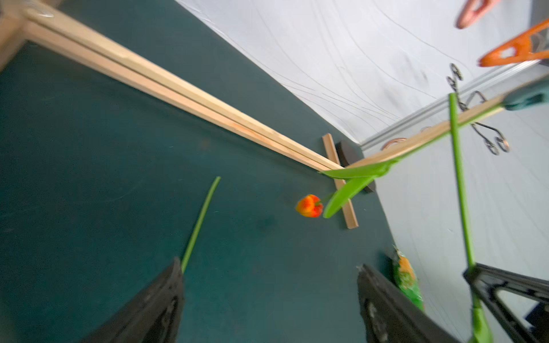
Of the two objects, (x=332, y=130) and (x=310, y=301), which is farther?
(x=332, y=130)

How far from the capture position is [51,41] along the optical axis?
0.20m

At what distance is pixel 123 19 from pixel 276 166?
1.061 feet

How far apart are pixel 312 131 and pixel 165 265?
1.578ft

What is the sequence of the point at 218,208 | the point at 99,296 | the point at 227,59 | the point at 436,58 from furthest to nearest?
the point at 436,58 → the point at 227,59 → the point at 218,208 → the point at 99,296

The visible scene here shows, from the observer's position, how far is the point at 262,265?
0.896 feet

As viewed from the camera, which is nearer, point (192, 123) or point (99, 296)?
point (99, 296)

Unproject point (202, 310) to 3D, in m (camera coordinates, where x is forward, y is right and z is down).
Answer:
(0.202, -0.073, 0.143)

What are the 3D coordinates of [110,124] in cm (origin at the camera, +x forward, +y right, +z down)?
(21.4, -18.0, -4.3)

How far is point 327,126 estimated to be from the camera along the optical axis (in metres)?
0.68

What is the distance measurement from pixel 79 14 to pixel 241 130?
24.3 cm

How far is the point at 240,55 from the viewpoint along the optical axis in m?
0.47

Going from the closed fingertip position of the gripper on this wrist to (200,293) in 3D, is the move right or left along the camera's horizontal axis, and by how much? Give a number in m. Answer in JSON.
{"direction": "left", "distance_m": 0.076}

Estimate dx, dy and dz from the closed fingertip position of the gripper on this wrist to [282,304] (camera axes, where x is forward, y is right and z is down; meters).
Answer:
(0.174, 0.015, 0.131)

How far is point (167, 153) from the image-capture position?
9.67 inches

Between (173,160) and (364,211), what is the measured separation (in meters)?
0.56

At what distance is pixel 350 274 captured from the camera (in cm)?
40.8

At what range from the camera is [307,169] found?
0.46m

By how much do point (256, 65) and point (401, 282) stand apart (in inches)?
25.51

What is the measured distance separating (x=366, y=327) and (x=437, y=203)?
772mm

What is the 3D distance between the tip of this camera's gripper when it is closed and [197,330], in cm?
16.0

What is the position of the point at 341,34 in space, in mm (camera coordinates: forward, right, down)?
(493, 180, -316)

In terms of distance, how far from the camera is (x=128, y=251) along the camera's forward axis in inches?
7.14

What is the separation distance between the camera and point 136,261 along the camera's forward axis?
0.18 meters

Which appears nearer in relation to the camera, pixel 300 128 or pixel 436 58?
pixel 300 128

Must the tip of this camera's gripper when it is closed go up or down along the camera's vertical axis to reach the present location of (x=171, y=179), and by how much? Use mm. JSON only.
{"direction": "up", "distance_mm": 35}

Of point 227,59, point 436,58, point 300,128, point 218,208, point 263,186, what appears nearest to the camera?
point 218,208
